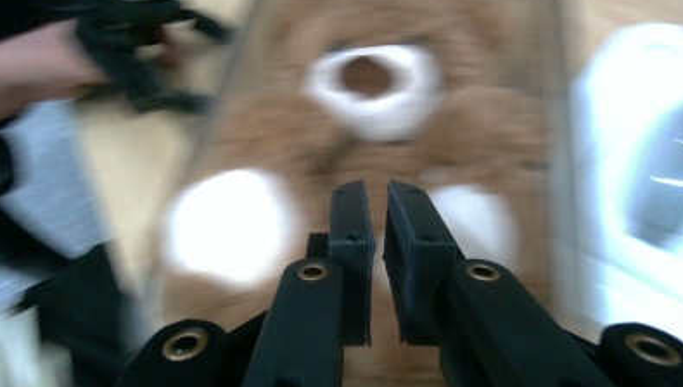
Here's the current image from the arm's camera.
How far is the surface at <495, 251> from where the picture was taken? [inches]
About 4.9 in.
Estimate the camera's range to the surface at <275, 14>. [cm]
Estimated at 22.5 cm.
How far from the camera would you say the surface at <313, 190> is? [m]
That's 0.162 m.
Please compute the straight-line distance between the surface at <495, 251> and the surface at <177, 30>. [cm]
Approximately 41.3 cm.
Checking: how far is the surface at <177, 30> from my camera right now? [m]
Looks like 0.406 m.
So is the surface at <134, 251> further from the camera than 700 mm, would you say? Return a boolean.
false
